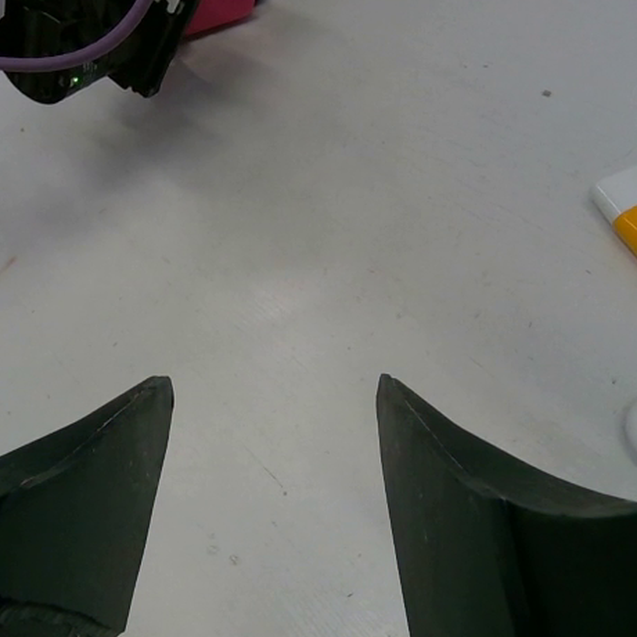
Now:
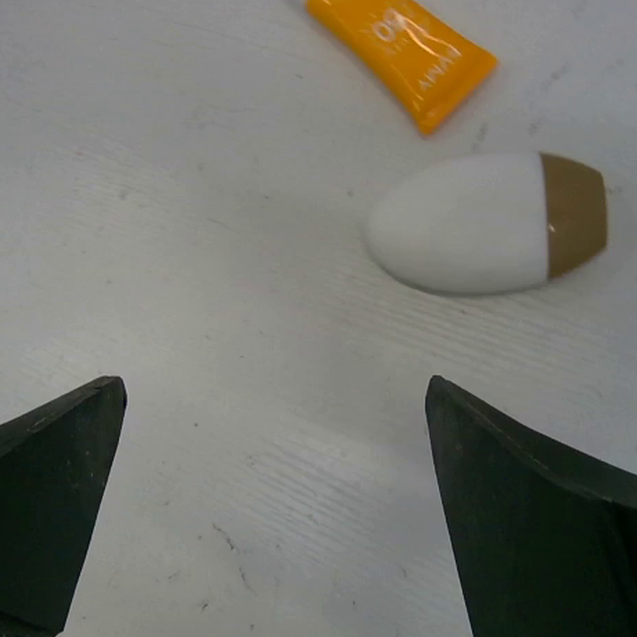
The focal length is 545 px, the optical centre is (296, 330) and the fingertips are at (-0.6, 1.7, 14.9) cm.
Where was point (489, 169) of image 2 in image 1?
out of view
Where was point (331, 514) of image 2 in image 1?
out of view
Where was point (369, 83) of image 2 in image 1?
out of view
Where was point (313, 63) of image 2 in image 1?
[605, 265]
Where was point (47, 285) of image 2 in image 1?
[306, 364]
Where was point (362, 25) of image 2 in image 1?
out of view
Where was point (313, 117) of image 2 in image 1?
[593, 307]
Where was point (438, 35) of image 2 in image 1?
out of view
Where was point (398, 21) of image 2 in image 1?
out of view
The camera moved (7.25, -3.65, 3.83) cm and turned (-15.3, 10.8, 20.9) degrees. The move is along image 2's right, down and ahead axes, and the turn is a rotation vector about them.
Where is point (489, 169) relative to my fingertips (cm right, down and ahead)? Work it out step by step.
Match in image 1: out of view, so can't triangulate
Depth by eye: about 23.1 cm
Right of the camera = (x - centre x) * depth / focal length = (489 - 296) * 23.1 / 545 = 8.2 cm
Down from the camera = (y - centre y) * depth / focal length = (169 - 330) * 23.1 / 545 = -6.8 cm
Offset = (right, down, depth) - fingertips = (8.2, -6.8, 23.1) - (-0.6, 1.7, 14.9) = (8.8, -8.5, 8.2) cm
If I closed now, would that point be between the fingertips? no
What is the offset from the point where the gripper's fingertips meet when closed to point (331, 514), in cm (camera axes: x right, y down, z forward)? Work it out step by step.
Match in image 1: out of view, so can't triangulate
Depth by eye: about 25.9 cm
Right of the camera = (x - centre x) * depth / focal length = (331 - 296) * 25.9 / 545 = 1.7 cm
Down from the camera = (y - centre y) * depth / focal length = (514 - 330) * 25.9 / 545 = 8.7 cm
Offset = (right, down, depth) - fingertips = (1.7, 8.7, 25.9) - (-0.6, 1.7, 14.9) = (2.3, 7.0, 11.0) cm
If I closed now, would that point be between the fingertips? no
